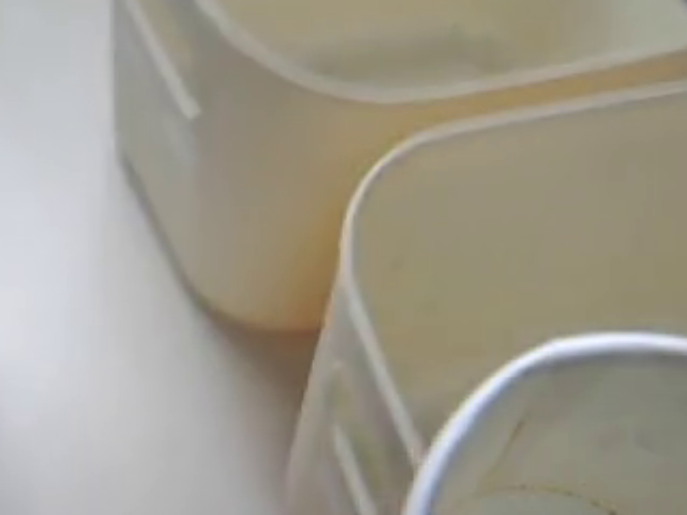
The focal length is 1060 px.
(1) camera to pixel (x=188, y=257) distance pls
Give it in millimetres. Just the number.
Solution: 406
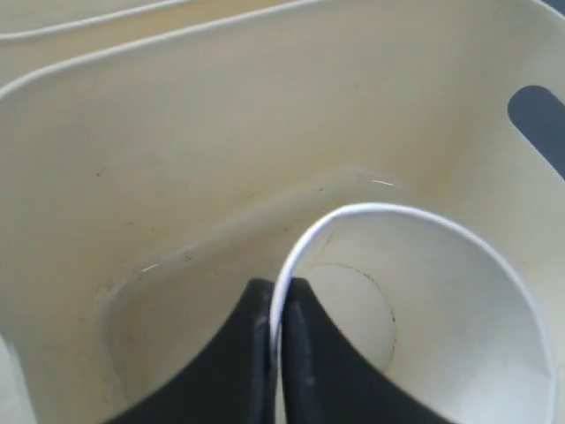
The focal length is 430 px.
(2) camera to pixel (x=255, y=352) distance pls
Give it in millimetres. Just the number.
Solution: 79
